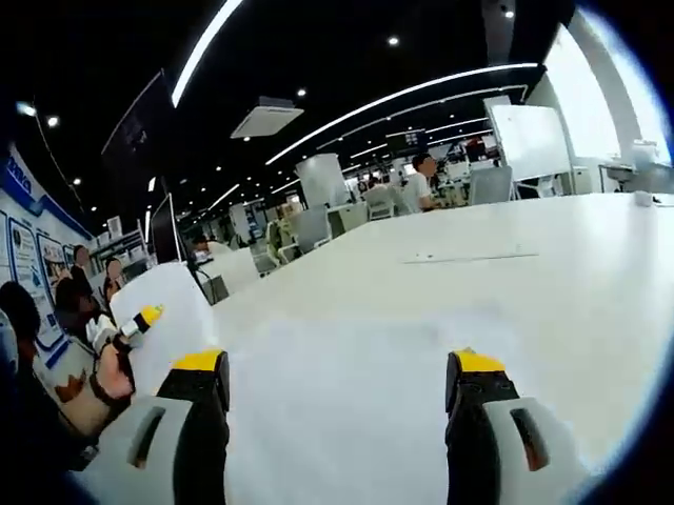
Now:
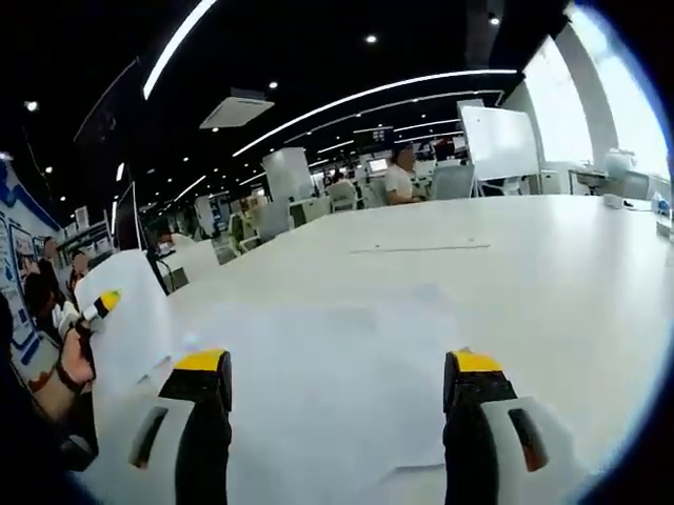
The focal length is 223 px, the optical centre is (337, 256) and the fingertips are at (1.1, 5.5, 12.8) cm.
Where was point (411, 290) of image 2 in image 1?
[463, 304]
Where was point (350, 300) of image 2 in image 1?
[403, 317]
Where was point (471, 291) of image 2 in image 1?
[520, 305]
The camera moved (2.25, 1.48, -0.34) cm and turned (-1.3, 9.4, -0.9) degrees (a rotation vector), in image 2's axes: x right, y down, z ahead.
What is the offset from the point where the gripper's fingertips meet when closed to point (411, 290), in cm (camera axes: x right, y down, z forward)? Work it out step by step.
Match in image 1: (463, 304)
Lens distortion: too large to triangulate
Depth by eye ≈ 27.6 cm
Right of the camera ≈ 9.6 cm
Down from the camera ≈ 4.5 cm
Offset = (right, down, depth) - fingertips = (9.6, 4.5, 27.6) - (1.1, 5.5, 12.8) = (8.5, -1.0, 14.8) cm
Between the fingers? no
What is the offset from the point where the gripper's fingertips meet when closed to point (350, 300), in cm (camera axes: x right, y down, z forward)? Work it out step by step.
Match in image 1: (403, 317)
Lens distortion: too large to triangulate
Depth by eye ≈ 29.3 cm
Right of the camera = (x - centre x) · depth / focal length = (350 - 337) · 29.3 / 223 = 1.7 cm
Down from the camera = (y - centre y) · depth / focal length = (300 - 256) · 29.3 / 223 = 5.8 cm
Offset = (right, down, depth) - fingertips = (1.7, 5.8, 29.3) - (1.1, 5.5, 12.8) = (0.6, 0.3, 16.5) cm
Between the fingers? no
